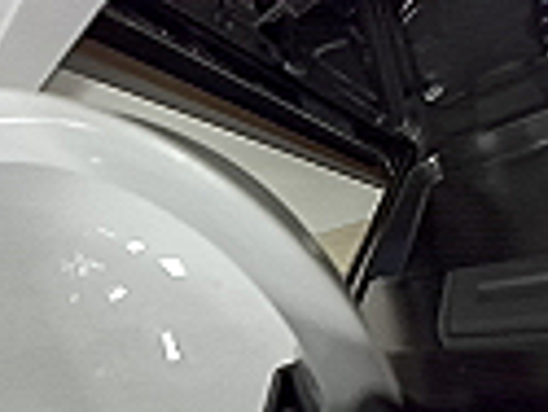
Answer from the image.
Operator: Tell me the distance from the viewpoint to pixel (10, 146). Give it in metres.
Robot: Around 0.104 metres.
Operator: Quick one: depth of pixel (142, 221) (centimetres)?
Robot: Around 12.7 centimetres.
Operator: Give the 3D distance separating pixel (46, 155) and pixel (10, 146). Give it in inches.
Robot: Around 0.4 inches.
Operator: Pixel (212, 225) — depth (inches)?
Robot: Around 3.9 inches.
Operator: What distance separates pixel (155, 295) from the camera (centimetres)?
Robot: Around 13.6 centimetres.
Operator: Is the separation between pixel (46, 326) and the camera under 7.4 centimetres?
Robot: No.
